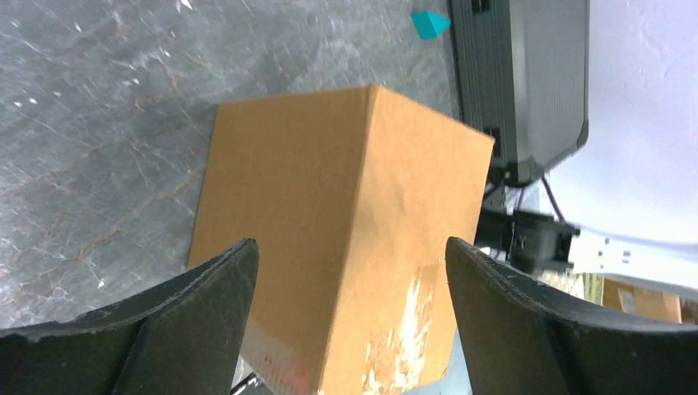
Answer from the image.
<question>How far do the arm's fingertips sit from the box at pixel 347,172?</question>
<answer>1.3 inches</answer>
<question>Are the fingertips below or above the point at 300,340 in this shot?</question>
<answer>above</answer>
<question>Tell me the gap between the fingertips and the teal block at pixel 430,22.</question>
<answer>14.5 inches</answer>
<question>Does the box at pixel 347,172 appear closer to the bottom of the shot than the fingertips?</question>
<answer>no</answer>
